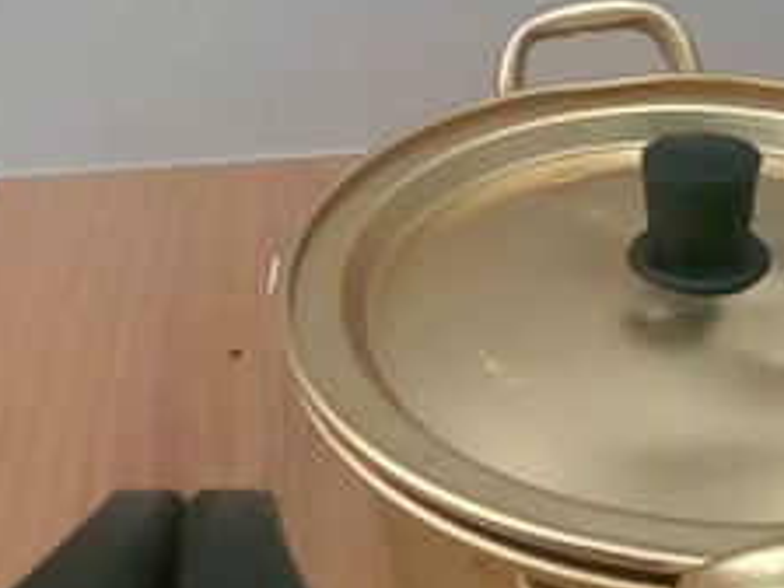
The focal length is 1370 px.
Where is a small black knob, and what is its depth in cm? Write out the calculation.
Location: (705, 215)
Edge pixels: (698, 131), (698, 295)
Span in pixels = 295 − 131 = 164 px
Real span ≈ 3.3 cm
Distance from the camera = focal length × real span / span in pixels = 1370 × 3.3 / 164 = 27.6 cm
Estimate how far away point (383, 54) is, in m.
0.469
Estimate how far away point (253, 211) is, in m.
0.459
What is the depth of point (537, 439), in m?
0.241
